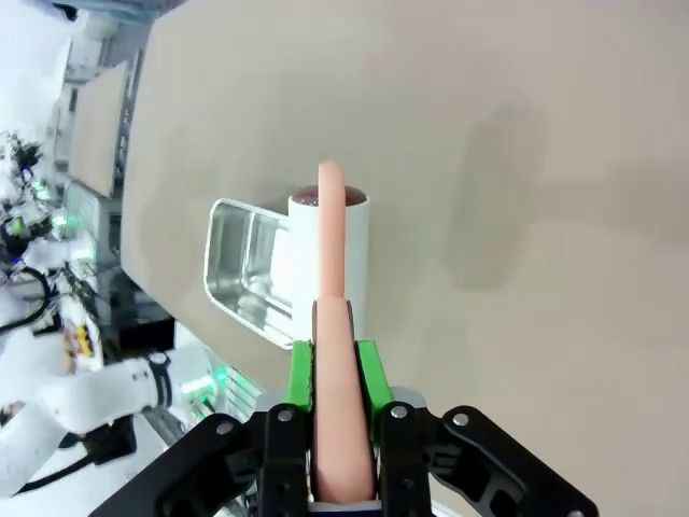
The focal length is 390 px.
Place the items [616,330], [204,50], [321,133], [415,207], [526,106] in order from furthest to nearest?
[204,50]
[321,133]
[415,207]
[526,106]
[616,330]

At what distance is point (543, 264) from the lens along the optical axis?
0.898 feet

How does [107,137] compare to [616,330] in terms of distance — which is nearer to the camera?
[616,330]

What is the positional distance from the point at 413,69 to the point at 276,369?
0.38 m

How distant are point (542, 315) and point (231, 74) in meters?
0.50

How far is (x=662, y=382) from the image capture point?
0.21 meters

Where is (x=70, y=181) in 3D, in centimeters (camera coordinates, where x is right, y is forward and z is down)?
(-184.4, 211.5, -56.1)

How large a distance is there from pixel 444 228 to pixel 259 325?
0.22 m

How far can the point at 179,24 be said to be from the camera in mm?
616

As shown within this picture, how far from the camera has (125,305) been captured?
5.517 ft

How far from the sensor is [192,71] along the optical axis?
582 mm

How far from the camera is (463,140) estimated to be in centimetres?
30.7

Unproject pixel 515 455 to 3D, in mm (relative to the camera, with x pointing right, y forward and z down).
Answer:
(44, 85, 49)

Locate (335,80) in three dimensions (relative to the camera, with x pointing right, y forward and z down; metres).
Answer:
(-0.011, 0.389, -0.199)

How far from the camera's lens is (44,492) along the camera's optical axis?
1.99 meters

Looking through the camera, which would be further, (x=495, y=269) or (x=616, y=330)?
(x=495, y=269)

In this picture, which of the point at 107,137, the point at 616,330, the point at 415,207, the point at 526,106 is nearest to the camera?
the point at 616,330

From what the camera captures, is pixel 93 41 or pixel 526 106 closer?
pixel 526 106

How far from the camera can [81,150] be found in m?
1.94

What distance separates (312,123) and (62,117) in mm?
4147

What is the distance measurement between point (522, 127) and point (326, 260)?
21.1cm

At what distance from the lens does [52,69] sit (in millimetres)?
3012

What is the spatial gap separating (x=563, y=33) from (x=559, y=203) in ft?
0.47
